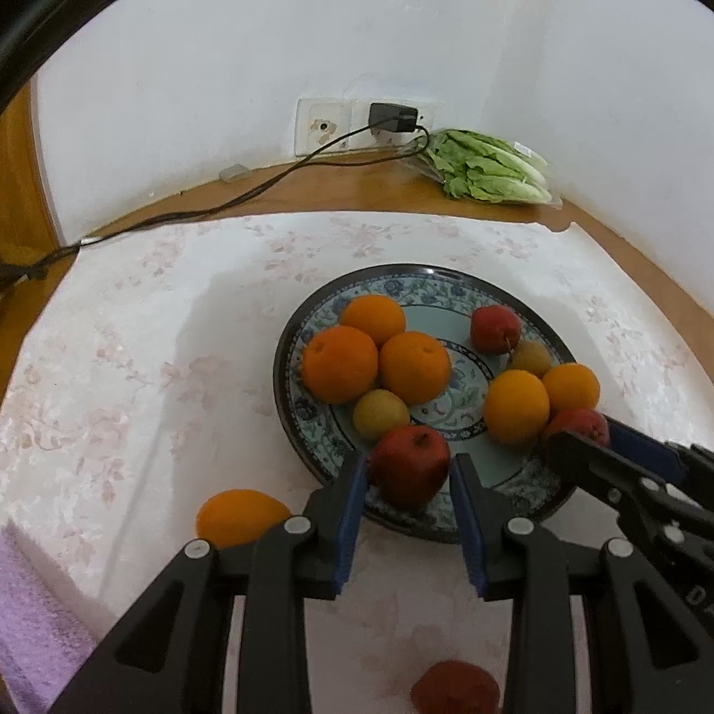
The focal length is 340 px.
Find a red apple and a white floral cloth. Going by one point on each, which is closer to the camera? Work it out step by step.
Red apple: at (494, 329), depth ≈ 18.5 cm
White floral cloth: at (117, 356), depth ≈ 15.0 cm
Compare the depths: 15.0 < 18.5
Answer: white floral cloth
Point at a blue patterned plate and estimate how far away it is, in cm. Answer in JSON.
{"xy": [297, 335], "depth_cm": 16.8}
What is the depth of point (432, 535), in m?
0.117
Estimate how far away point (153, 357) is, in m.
0.156
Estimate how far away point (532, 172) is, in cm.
38.4
